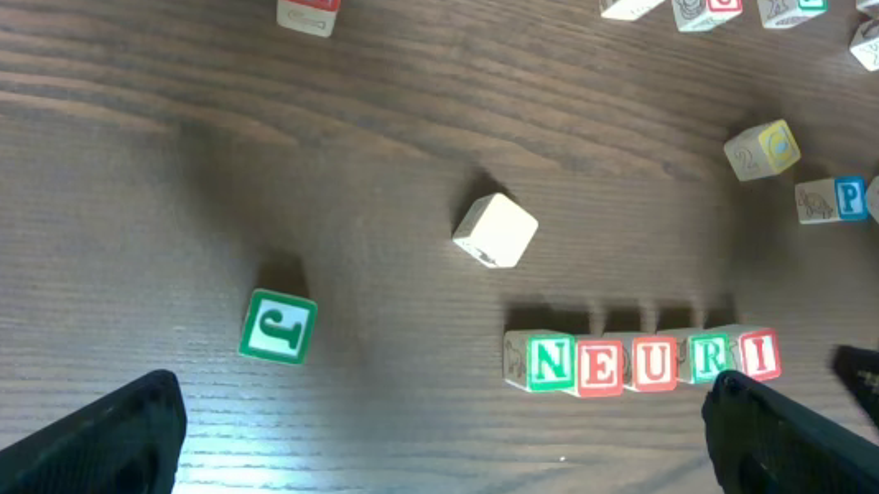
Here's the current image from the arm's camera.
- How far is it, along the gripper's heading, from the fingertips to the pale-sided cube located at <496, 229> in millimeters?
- 183 millimeters
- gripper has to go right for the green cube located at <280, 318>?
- no
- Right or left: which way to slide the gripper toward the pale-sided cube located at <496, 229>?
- right
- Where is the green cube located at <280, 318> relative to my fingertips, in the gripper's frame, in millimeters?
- 73 millimeters to the left; 81 millimeters down; 131 millimeters forward
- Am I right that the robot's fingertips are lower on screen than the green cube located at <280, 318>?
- yes
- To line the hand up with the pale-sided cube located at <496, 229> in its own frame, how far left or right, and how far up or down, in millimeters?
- 31 millimeters to the right; 62 millimeters down
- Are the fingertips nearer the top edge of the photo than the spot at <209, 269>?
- no
